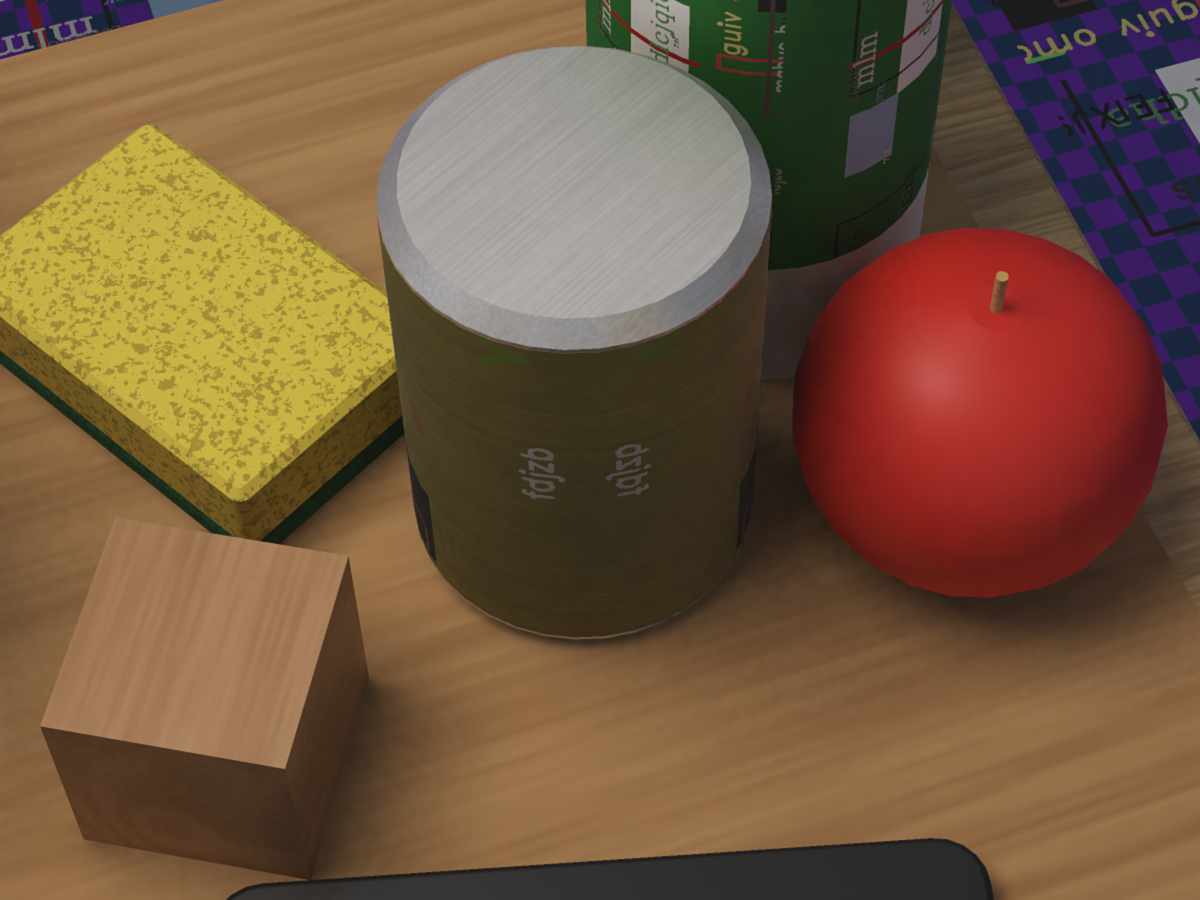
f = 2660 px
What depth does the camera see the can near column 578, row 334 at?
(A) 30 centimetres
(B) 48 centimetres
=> (B)
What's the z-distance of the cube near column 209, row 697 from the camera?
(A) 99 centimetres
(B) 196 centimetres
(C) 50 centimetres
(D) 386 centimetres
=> (C)
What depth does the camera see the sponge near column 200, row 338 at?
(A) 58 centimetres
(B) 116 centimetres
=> (A)
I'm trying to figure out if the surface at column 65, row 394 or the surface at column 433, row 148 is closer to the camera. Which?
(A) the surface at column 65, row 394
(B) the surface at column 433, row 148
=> (B)
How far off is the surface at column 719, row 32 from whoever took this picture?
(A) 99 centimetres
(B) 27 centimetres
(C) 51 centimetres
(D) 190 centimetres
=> (C)
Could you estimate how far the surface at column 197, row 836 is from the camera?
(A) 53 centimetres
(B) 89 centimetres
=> (A)
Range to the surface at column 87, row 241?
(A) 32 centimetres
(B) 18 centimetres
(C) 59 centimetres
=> (C)
